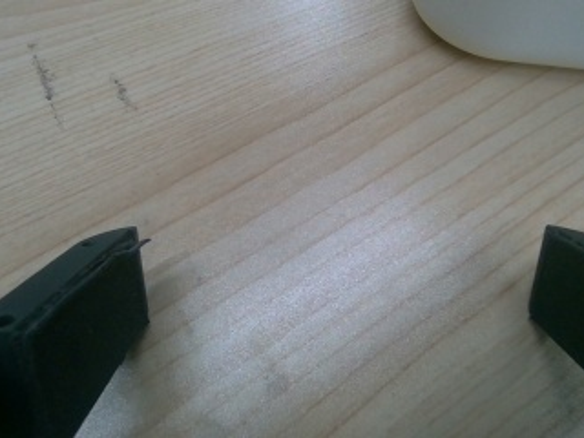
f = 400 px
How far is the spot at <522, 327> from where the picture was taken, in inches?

~3.7 inches

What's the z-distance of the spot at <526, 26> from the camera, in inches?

~5.5 inches

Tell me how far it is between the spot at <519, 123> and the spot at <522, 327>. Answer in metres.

~0.064 metres

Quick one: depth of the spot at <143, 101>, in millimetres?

~127 millimetres

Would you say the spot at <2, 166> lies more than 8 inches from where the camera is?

No

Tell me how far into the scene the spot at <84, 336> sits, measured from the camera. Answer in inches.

~2.6 inches

